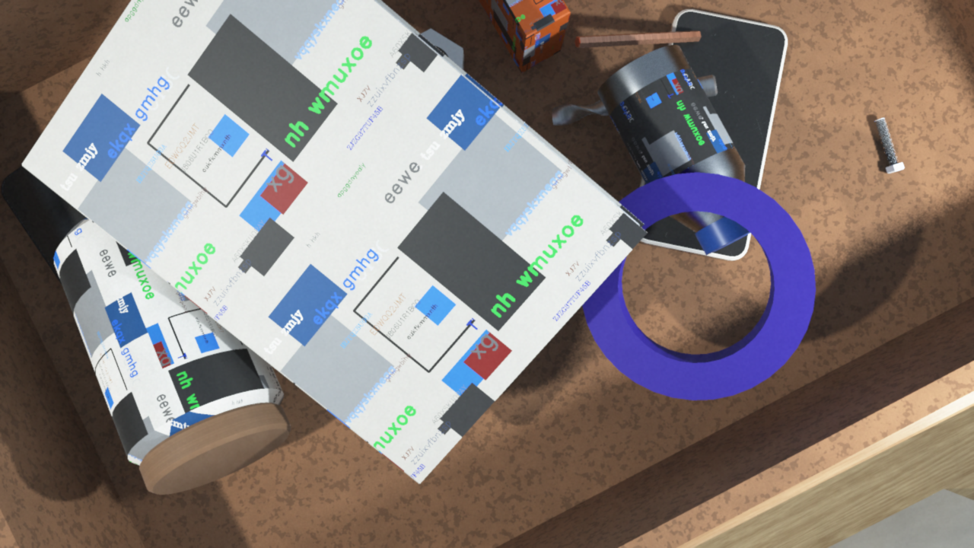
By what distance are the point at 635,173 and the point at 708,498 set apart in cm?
20.6

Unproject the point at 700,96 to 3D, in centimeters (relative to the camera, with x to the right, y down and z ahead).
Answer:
(11.3, -9.4, 48.6)

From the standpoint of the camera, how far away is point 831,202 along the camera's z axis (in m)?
0.552

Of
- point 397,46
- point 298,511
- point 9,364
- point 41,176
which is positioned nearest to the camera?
point 397,46

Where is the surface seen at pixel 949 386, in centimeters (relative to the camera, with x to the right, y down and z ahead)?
(21.7, 5.3, 43.1)

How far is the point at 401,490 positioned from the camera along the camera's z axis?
546mm

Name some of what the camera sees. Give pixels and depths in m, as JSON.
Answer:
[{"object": "jar", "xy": [167, 368], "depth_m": 0.441}, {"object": "bottle", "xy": [673, 132], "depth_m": 0.478}]

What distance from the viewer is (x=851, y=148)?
55.4 cm

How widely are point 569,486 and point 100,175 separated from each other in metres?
0.310

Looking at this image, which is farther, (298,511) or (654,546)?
(298,511)

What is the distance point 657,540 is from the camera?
1.406 feet

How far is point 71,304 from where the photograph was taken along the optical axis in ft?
1.552

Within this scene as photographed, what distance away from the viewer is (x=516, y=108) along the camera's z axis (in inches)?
21.88

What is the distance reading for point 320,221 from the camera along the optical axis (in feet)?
1.426

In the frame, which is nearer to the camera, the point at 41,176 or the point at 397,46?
the point at 397,46

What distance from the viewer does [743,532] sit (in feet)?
4.004

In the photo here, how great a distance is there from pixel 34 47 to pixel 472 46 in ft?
0.818

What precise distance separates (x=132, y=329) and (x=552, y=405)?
0.240m
